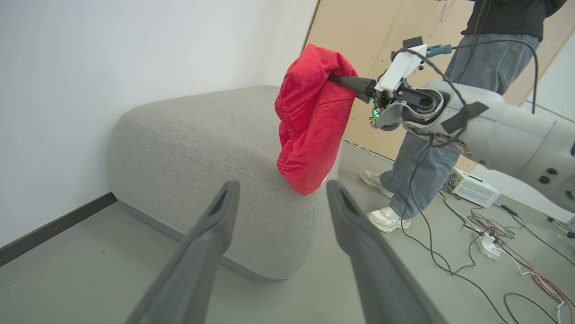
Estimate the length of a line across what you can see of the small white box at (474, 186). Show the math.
True size ≈ 18.4 cm
Endpoints: (468, 200), (478, 178)
Size in pixels = sqrt((478 - 468)^2 + (200 - 178)^2) = 24 px
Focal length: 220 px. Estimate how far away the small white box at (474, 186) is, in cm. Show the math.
Depth = focal length * true size / size in pixels = 220 * 18.4 / 24 = 168.7 cm
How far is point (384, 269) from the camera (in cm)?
6.3
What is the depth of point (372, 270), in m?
0.065
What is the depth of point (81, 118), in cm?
47.2
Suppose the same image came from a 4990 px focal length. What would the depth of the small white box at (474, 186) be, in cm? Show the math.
Depth = focal length * true size / size in pixels = 4990 * 18.4 / 24 = 3825.7 cm
